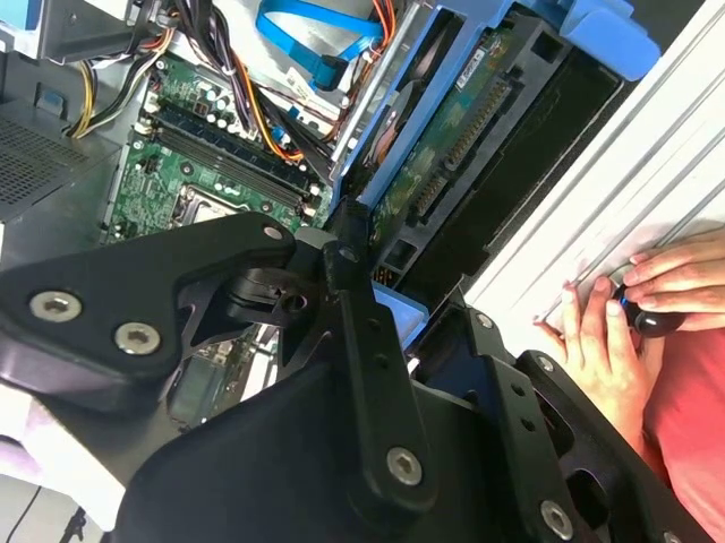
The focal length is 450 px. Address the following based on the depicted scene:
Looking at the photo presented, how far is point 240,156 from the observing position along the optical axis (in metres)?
0.374

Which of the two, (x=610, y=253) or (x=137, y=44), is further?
(x=610, y=253)

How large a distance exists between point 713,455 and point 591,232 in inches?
12.00

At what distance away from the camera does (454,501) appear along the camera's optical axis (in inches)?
2.87

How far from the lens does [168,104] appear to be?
1.202ft

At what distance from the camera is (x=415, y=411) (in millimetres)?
76

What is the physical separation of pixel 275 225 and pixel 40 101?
0.386 metres

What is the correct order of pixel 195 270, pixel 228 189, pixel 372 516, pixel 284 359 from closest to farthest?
pixel 372 516
pixel 195 270
pixel 284 359
pixel 228 189

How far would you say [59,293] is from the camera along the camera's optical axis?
68 mm

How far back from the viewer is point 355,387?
0.075 m

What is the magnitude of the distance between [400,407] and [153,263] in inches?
2.05

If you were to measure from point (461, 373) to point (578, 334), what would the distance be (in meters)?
0.419

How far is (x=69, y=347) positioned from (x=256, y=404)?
0.094 ft

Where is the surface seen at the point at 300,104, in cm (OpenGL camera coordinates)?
(-4.4, 11.9, -32.6)

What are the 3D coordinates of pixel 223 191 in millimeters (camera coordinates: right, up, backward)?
(-125, 70, -410)

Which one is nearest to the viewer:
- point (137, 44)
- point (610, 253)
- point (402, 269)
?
point (402, 269)

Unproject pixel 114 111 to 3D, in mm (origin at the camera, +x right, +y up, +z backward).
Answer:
(-203, 130, -367)

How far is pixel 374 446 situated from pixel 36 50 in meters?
0.254

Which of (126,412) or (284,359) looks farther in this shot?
(284,359)

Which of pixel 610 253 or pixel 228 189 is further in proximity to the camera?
pixel 610 253

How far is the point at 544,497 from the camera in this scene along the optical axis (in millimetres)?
73

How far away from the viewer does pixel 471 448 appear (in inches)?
3.38

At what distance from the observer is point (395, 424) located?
0.236 ft
